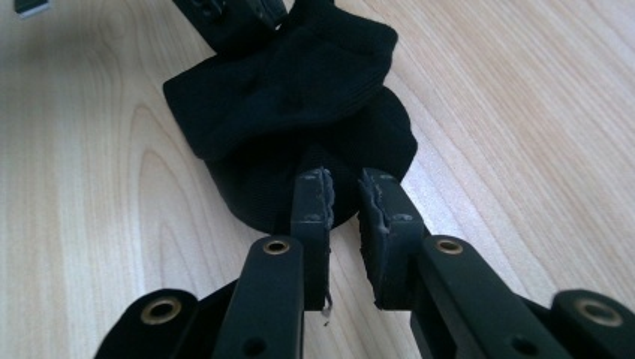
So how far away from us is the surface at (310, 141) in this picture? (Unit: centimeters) The camera is 9.4 centimeters from the surface at (310, 141).
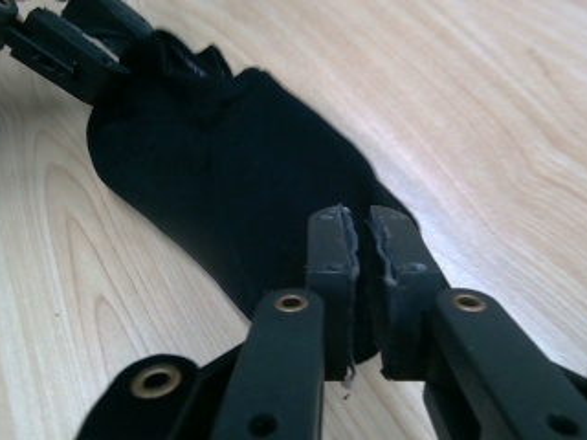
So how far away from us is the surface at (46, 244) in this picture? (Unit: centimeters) The camera is 19.8 centimeters from the surface at (46, 244).
